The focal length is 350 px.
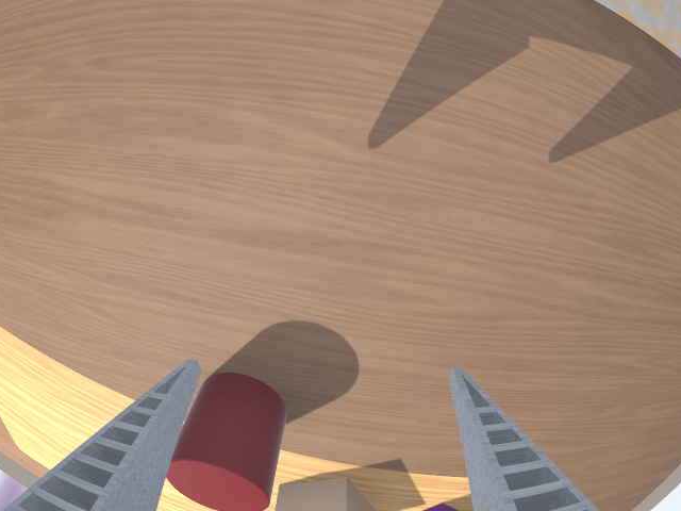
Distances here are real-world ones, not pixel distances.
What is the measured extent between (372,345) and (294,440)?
0.355 feet

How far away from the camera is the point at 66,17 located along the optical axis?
125 mm

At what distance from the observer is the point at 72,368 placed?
0.749 ft

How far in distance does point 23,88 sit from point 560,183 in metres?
0.317

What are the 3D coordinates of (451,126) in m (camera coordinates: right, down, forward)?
(0.049, -0.058, 0.146)

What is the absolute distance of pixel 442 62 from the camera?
13.5 cm

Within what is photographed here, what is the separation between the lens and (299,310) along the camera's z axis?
18.9cm

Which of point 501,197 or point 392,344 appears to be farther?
point 392,344

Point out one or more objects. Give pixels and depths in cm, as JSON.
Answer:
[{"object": "cylinder", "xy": [230, 444], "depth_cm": 16.1}]

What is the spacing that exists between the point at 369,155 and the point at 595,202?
12.5 cm

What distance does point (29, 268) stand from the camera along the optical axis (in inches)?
7.55

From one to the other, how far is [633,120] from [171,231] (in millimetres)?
257

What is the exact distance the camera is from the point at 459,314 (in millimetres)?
185

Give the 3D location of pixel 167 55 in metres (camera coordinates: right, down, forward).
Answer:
(-0.084, -0.095, 0.138)

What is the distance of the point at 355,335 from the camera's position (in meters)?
0.194

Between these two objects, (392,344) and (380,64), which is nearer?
(380,64)

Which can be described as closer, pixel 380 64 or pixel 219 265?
pixel 380 64

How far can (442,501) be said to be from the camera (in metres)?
0.273
